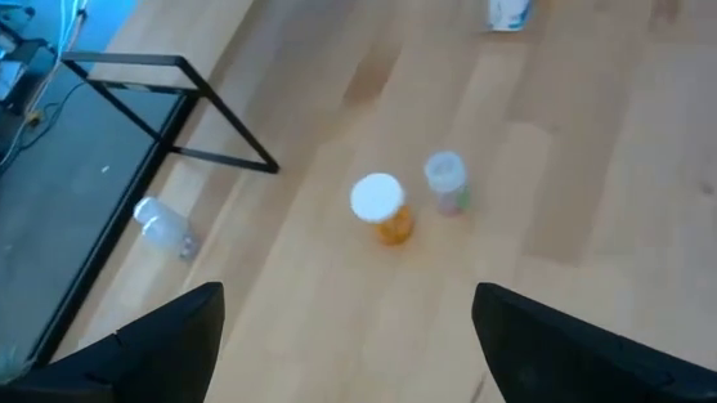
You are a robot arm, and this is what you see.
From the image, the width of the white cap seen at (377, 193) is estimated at 4.5 cm.
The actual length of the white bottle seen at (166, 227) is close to 8.5 cm.
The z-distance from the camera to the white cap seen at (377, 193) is 35.8 cm.
